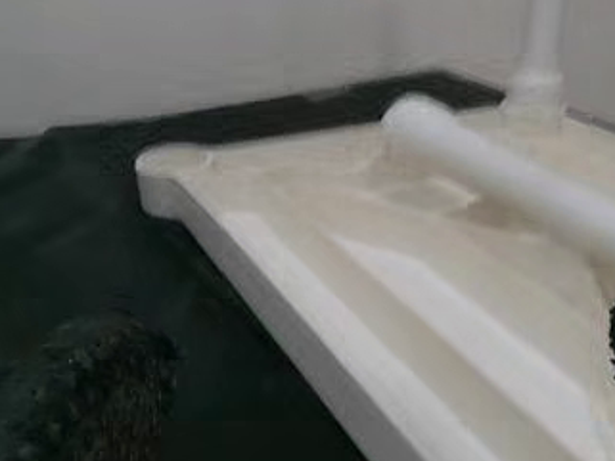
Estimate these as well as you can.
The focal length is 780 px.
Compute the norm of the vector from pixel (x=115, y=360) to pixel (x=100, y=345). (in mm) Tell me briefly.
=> The Euclidean distance from pixel (x=115, y=360) to pixel (x=100, y=345) measures 2 millimetres.
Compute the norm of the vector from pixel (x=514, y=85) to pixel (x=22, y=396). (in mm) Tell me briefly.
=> The Euclidean distance from pixel (x=514, y=85) to pixel (x=22, y=396) measures 560 millimetres.
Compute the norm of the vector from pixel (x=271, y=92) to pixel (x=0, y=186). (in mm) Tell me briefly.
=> The Euclidean distance from pixel (x=271, y=92) to pixel (x=0, y=186) measures 280 millimetres.
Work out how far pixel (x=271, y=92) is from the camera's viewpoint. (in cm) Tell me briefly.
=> Pixel (x=271, y=92) sits 77.8 centimetres from the camera.
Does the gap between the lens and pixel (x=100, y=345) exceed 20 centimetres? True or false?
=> False.
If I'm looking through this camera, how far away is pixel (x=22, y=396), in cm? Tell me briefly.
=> Seen from the camera, pixel (x=22, y=396) lies at a depth of 7.4 centimetres.
